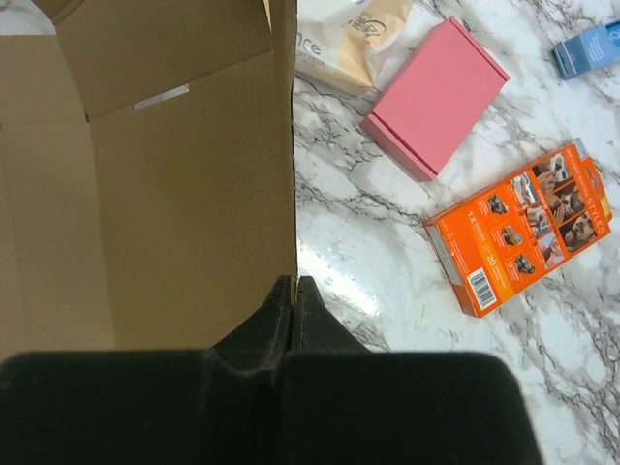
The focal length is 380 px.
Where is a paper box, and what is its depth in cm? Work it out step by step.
Position in the image: (422, 116)
Endpoints: (392, 157), (478, 44)
Apparent size = sqrt((478 - 392)^2 + (157 - 44)^2) = 142 px
Actual size ≈ 13.3 cm
Depth = focal length * actual size / apparent size = 380 * 13.3 / 142 = 35.6 cm
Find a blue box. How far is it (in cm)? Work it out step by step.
Position in the image: (591, 50)
Endpoints: (584, 32), (597, 68)
Apparent size = sqrt((597 - 584)^2 + (68 - 32)^2) = 38 px
Actual size ≈ 3.7 cm
Depth = focal length * actual size / apparent size = 380 * 3.7 / 38 = 37.0 cm
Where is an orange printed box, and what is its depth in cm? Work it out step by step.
Position in the image: (509, 234)
Endpoints: (498, 182), (548, 272)
Apparent size = sqrt((548 - 498)^2 + (272 - 182)^2) = 103 px
Actual size ≈ 10.0 cm
Depth = focal length * actual size / apparent size = 380 * 10.0 / 103 = 36.9 cm
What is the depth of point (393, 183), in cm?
35.1
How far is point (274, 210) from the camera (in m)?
0.163
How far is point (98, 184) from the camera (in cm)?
26.1
